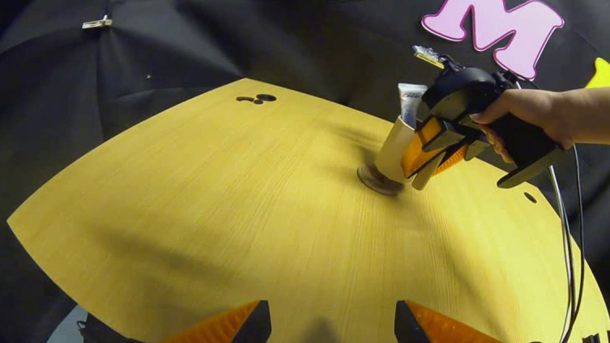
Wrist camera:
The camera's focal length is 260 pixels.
What depth does the camera see point (527, 255) at? Reply in plain English.
Maybe 34.5 cm.
Report the point-to-point distance between point (242, 31) and the round coaster seen at (375, 182). Reply in plain English.
Straight line: 57.1 cm.
Depth-wise, which is further back, the round coaster seen at (375, 182) or point (507, 99)? Reply in plain English.
The farther one is the round coaster seen at (375, 182).
